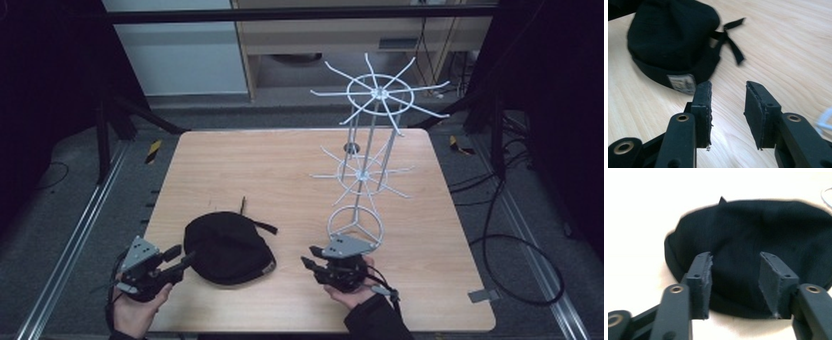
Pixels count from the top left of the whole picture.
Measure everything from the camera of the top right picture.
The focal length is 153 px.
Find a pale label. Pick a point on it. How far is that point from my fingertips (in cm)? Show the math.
Where the fingertips would meet: at (727, 92), depth ≈ 11.2 cm
Pale label: at (681, 83), depth ≈ 20.1 cm
Forward = object depth − fingertip depth = 20.1 − 11.2 = 8.9 cm
Right of the fingertips ≈ -5.3 cm
Down from the fingertips ≈ -0.7 cm
Total distance = √(forward² + right² + down²) = √(8.9² + (-5.3)² + (-0.7)²) = 10.4 cm
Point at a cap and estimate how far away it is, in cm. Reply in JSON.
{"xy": [672, 34], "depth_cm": 20.0}
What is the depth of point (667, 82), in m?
0.21
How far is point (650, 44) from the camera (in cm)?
19.8
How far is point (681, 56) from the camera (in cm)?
18.3
